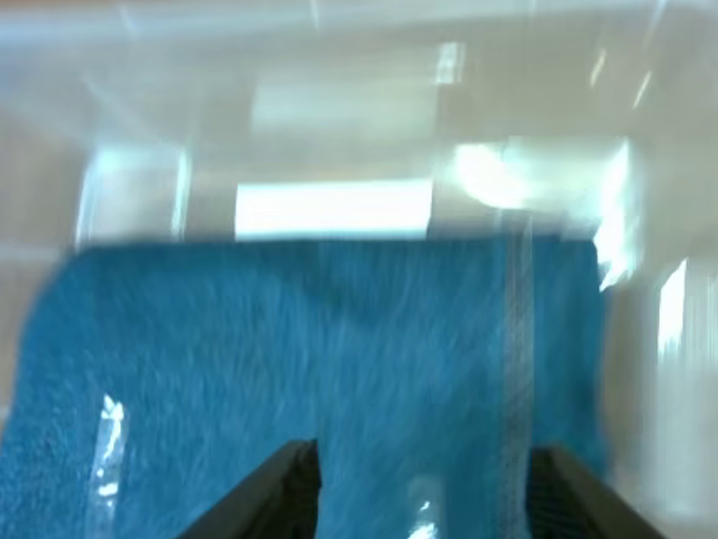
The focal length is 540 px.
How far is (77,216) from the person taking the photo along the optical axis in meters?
0.388

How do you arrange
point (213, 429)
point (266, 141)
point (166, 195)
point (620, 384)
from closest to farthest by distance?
point (213, 429) < point (620, 384) < point (266, 141) < point (166, 195)

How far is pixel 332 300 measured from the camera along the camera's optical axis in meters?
0.247

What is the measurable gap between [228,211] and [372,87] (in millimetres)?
127

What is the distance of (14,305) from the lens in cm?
39.9

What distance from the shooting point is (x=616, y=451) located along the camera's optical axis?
264 millimetres

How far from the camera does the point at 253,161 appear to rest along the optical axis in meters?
0.343

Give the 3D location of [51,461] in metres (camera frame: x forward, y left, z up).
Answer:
(0.265, 0.140, -0.088)

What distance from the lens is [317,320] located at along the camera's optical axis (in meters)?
0.246

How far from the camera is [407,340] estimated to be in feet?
0.766

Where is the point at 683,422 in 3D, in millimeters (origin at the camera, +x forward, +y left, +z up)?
(255, -164, -77)

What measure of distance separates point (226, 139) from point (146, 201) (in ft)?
0.230

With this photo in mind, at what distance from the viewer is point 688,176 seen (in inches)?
10.57

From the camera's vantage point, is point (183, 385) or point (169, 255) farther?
point (169, 255)

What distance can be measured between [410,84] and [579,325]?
13.8cm

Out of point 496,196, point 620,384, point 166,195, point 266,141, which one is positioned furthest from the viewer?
point 166,195

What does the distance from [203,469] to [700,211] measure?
273 millimetres

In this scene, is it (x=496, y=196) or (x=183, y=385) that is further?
(x=496, y=196)

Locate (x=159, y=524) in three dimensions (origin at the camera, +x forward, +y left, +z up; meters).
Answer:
(0.247, 0.086, -0.112)

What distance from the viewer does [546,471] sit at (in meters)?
0.079

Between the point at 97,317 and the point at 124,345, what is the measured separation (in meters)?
0.021

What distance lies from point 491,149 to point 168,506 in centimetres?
23.9

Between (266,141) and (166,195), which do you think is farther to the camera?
(166,195)
